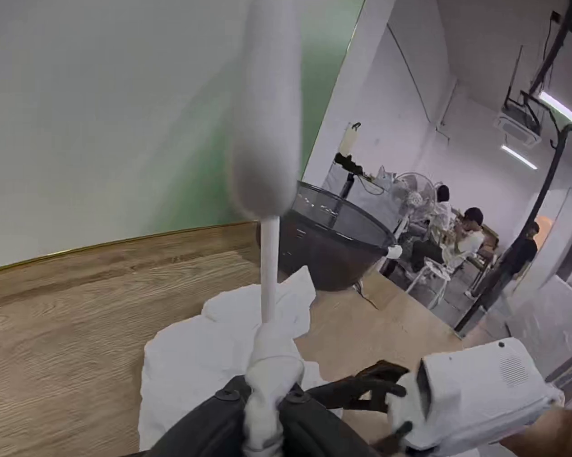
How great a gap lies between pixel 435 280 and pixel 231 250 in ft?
8.33

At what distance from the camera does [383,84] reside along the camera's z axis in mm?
3614

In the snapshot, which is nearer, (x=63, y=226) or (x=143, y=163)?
(x=63, y=226)

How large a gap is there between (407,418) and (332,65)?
0.85 m

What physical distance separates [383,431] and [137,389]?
0.34 meters

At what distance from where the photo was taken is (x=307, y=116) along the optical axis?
0.73m

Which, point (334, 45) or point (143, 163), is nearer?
point (143, 163)

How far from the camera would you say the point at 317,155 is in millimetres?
2021

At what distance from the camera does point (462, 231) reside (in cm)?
249.9

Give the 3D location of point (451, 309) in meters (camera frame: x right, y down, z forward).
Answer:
(2.062, 0.923, 2.651)

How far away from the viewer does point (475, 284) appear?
3.88 meters

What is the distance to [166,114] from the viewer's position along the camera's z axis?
410 millimetres

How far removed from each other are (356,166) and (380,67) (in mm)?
2062

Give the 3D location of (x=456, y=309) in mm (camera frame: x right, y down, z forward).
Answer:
(2221, 957, 2736)

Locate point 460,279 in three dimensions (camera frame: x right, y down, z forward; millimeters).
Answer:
(3367, 853, 4152)

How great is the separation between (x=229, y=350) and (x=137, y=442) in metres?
0.16

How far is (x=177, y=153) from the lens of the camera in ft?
1.53

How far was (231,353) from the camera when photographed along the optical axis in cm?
29.7

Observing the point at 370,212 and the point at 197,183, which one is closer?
the point at 197,183

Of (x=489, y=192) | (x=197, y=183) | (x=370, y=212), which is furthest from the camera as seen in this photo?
(x=489, y=192)

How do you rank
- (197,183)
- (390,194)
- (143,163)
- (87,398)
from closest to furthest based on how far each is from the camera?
1. (87,398)
2. (143,163)
3. (197,183)
4. (390,194)

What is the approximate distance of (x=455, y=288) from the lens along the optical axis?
11.489 ft

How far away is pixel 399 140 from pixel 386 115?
4.257 feet
